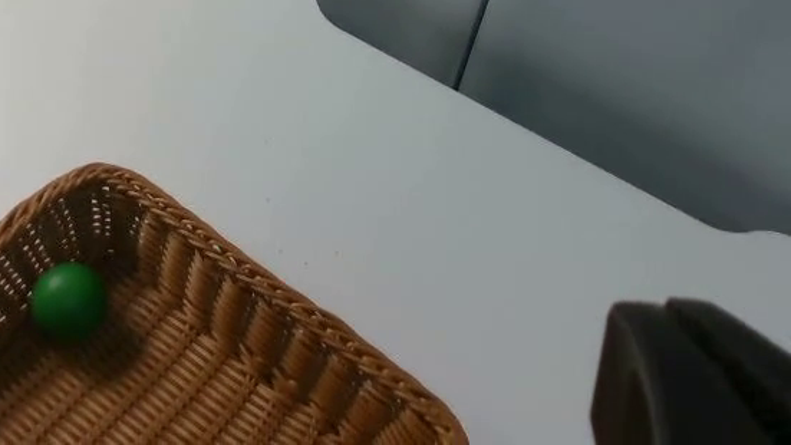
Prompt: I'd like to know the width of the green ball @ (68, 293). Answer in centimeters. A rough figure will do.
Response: about 4 centimeters

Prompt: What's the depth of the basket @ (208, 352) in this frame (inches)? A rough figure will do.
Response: about 21 inches

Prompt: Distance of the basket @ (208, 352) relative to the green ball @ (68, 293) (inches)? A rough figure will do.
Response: about 4 inches

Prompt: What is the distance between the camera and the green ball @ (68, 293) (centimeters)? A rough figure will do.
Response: about 51 centimeters

